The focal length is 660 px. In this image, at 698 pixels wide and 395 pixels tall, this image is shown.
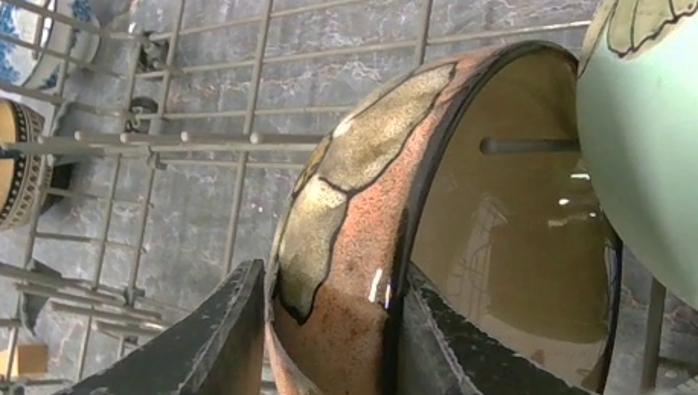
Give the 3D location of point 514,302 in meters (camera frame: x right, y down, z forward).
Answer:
(0.049, 0.031, 0.195)

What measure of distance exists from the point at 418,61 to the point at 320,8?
0.281ft

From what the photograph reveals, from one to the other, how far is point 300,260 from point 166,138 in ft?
1.157

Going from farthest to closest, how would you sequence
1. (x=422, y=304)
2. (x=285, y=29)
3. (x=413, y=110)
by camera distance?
(x=285, y=29) > (x=413, y=110) > (x=422, y=304)

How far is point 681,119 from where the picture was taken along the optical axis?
13.0 cm

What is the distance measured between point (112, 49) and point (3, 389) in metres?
0.319

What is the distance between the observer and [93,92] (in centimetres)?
55.5

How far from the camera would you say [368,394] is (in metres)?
0.117

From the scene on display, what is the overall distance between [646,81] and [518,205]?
0.213 ft

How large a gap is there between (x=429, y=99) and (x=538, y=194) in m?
0.074

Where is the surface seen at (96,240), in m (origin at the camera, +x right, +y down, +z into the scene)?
(-0.198, 0.033, 0.511)

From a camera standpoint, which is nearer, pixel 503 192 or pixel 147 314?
pixel 503 192

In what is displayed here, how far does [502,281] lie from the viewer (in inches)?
7.62

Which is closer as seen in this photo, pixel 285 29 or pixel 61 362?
pixel 285 29

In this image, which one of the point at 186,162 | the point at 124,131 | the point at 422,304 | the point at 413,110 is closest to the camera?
the point at 422,304

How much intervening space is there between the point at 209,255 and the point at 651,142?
1.076 ft

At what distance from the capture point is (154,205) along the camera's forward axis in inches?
18.61

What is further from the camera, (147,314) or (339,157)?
(147,314)

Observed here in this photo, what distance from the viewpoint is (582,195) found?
201 millimetres

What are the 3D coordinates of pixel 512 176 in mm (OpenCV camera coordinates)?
(47, -6, 190)

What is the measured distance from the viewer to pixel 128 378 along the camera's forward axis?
0.080 metres

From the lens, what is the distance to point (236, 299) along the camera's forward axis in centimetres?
11.6

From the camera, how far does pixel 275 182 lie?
39.1 centimetres
